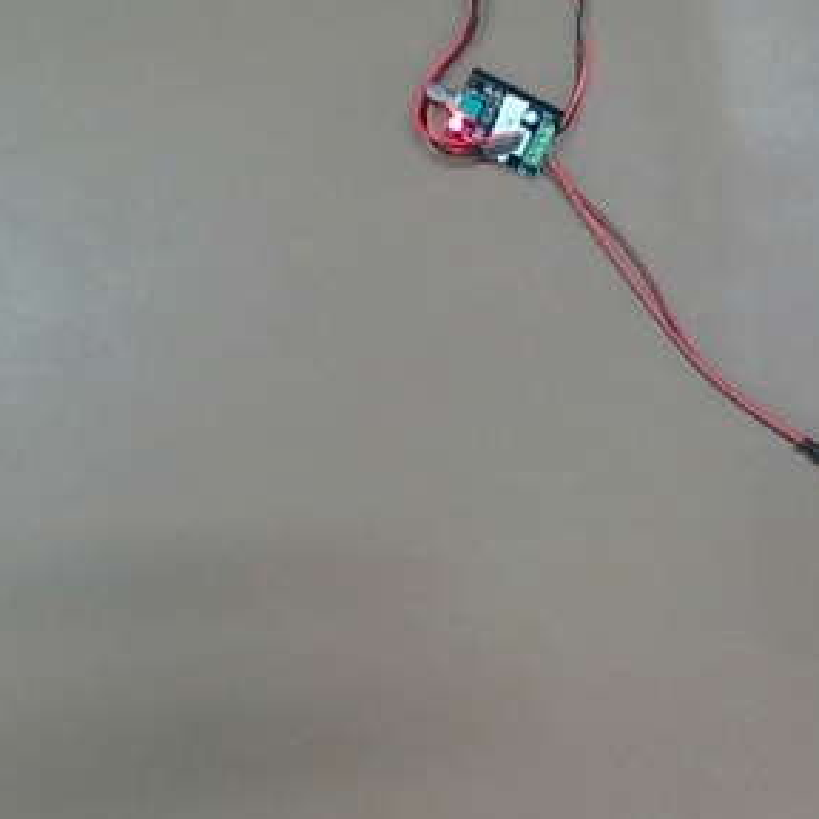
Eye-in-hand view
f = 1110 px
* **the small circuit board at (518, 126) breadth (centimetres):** 4.9
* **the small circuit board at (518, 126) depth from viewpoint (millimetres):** 527
